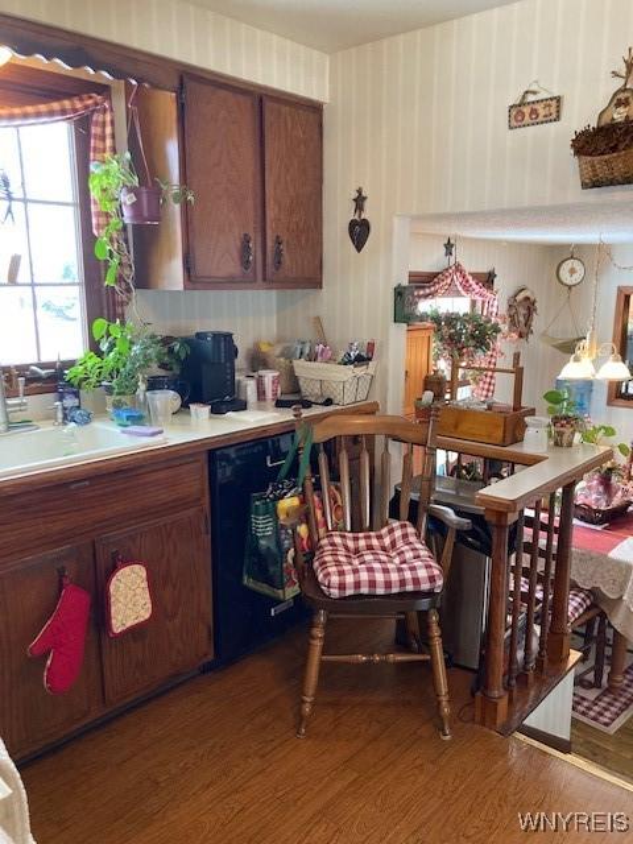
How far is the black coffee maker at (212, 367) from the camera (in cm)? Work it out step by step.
Endpoints: (214, 331), (214, 413)
Actual size ≈ 32.8 cm
Size in the image = 413 - 331 = 82 px
Focal length ≈ 670 px
Distance from the camera = focal length · actual size / size in the image = 670 · 32.8 / 82 = 268.0 cm
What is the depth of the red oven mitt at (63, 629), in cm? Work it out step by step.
Endpoints: (88, 593), (43, 684)
Actual size ≈ 28.9 cm
Size in the image = √((88 - 43)² + (684 - 593)²) = 102 px
Distance from the camera = focal length · actual size / size in the image = 670 · 28.9 / 102 = 189.8 cm
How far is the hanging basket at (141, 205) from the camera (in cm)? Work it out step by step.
Endpoints: (121, 205), (161, 205)
Actual size ≈ 14.0 cm
Size in the image = 161 - 121 = 40 px
Distance from the camera = focal length · actual size / size in the image = 670 · 14.0 / 40 = 234.5 cm
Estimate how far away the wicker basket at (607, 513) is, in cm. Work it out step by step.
Endpoints: (573, 511), (632, 507)
Actual size ≈ 34.9 cm
Size in the image = √((632 - 573)² + (511 - 507)²) = 59 px
Distance from the camera = focal length · actual size / size in the image = 670 · 34.9 / 59 = 396.3 cm
